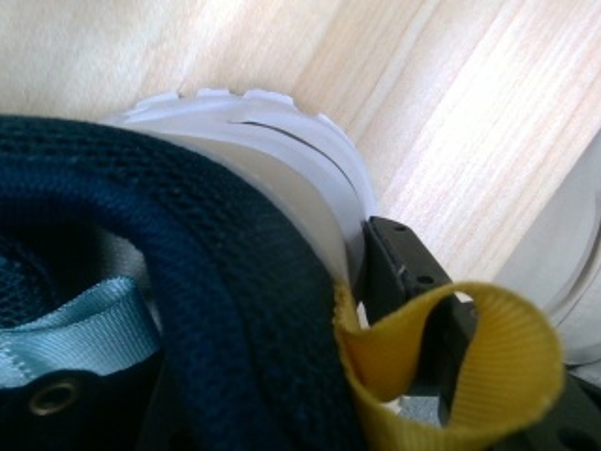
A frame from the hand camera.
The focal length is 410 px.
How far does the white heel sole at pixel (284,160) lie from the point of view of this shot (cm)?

9.2 centimetres

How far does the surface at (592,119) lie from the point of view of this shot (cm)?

15.7 centimetres

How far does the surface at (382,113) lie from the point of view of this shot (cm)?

13.7 centimetres

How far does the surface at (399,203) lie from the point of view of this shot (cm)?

14.9 centimetres

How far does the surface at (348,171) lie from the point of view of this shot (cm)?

11.3 centimetres

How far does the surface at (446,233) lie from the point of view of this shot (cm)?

15.7 centimetres

